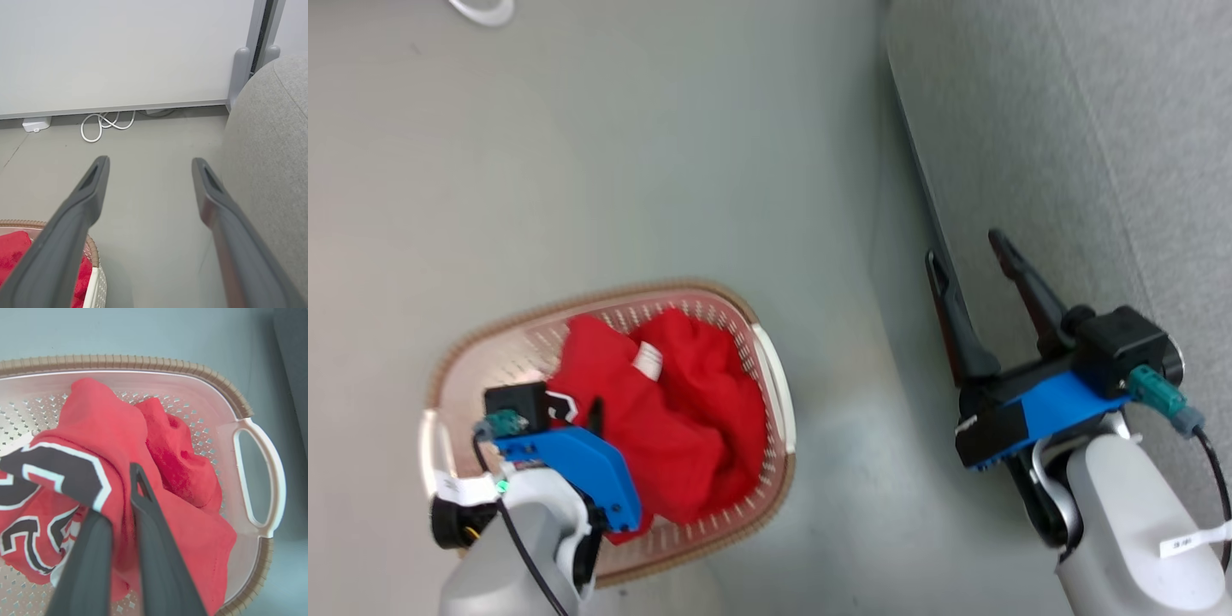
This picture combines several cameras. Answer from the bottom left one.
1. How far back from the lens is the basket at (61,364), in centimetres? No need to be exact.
It's about 15 cm away.
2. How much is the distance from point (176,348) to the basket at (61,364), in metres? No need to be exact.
Straight line: 0.28 m.
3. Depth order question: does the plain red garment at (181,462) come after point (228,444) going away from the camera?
No.
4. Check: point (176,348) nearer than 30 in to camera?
Yes.
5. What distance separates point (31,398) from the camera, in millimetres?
I'd say 181 mm.
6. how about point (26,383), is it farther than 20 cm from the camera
No.
